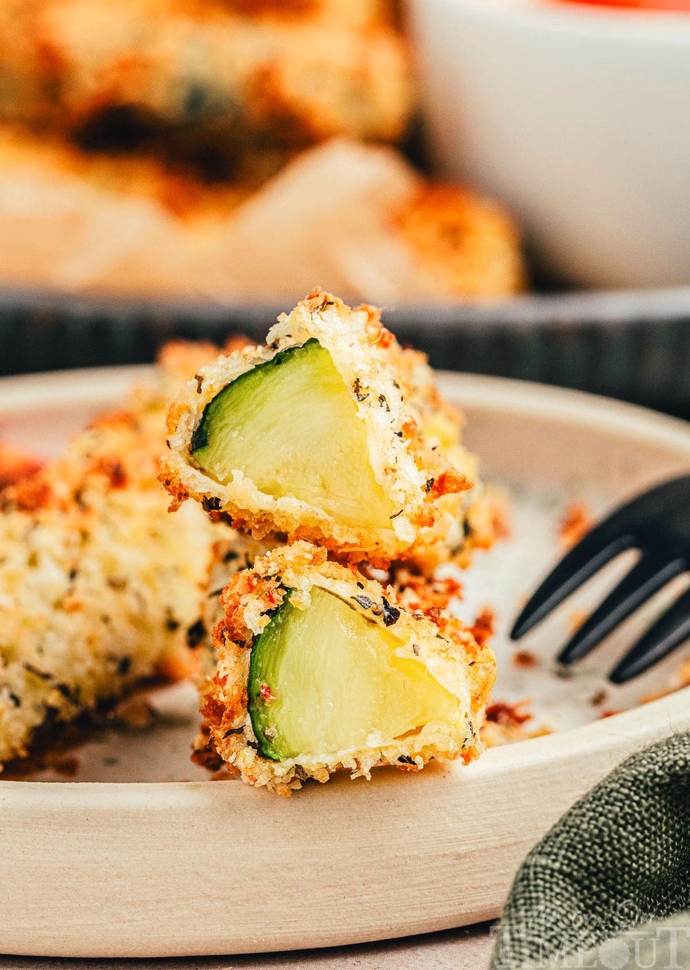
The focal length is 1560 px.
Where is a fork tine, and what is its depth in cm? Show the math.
Pixel: (572, 572)
Edge pixels: (511, 633), (617, 517)
Size in pixels = sqrt((617 - 511)^2 + (633 - 517)^2) = 157 px
Physical size ≈ 2.1 cm
Depth = focal length * physical size / size in pixels = 1560 * 2.1 / 157 = 20.9 cm
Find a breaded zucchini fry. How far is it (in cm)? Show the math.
Pixel: (312, 440)
Edge pixels: (190, 382), (457, 507)
Size in pixels = sqrt((457 - 190)^2 + (507 - 382)^2) = 295 px
Physical size ≈ 2.8 cm
Depth = focal length * physical size / size in pixels = 1560 * 2.8 / 295 = 14.8 cm
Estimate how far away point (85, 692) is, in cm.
18.8
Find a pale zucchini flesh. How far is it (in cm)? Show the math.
Pixel: (294, 438)
Edge pixels: (224, 389), (397, 509)
Size in pixels = sqrt((397 - 224)^2 + (509 - 389)^2) = 211 px
Physical size ≈ 2.0 cm
Depth = focal length * physical size / size in pixels = 1560 * 2.0 / 211 = 14.8 cm
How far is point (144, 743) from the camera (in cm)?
18.7
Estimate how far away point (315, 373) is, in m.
0.150
